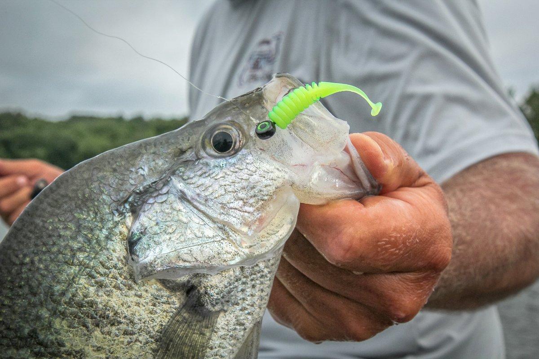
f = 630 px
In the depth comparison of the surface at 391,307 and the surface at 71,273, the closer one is the surface at 71,273.
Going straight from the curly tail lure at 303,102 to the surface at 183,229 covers 3 in.
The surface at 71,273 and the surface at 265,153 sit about 4 in from each other.
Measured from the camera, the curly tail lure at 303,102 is 11 in away.
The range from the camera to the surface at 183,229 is 11 in.
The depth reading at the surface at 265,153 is 11 in.
